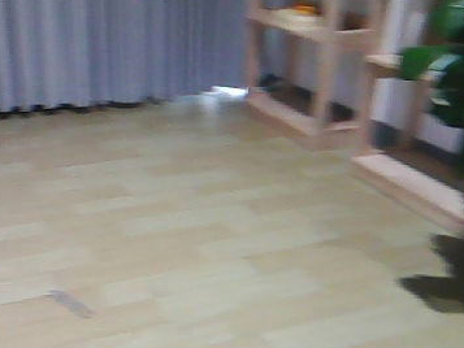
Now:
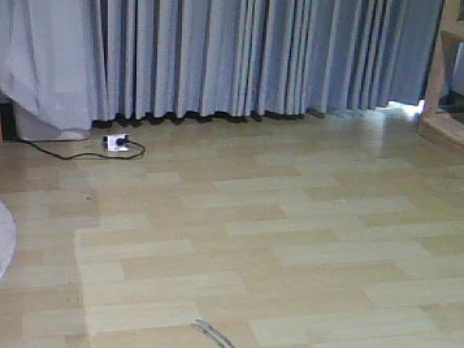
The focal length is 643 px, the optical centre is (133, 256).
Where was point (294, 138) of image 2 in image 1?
[134, 124]
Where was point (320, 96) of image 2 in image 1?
[154, 84]
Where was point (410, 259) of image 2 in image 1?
[235, 219]
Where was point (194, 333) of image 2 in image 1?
[49, 302]
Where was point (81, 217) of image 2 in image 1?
out of view
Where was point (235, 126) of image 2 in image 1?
[80, 116]
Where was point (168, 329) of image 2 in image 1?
[24, 301]
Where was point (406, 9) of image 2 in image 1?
[220, 1]
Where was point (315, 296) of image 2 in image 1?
[156, 259]
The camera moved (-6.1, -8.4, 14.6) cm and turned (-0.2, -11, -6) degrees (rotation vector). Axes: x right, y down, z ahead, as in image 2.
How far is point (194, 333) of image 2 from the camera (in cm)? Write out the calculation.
Same point in image 1: (49, 302)
Lens distortion: small
Without the rotation = (49, 302) rotated by (0.2, 11, 6) degrees = (169, 297)
Parallax in y = 297 - 333 = -36 px
Pixels from centre = 297 - 256 = 41 px
Depth = (focal length × move down - pixels from centre × move ahead) / parallax = (643 × (-8.4) - 41 × 14.6) / (-36) = (-5401.2 - 598.6) / (-36) = -5999.8 / (-36) = 166.7 cm
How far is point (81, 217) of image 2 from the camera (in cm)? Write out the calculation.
Same point in image 1: out of view, so can't triangulate
Estimated depth ≈ 228.3 cm
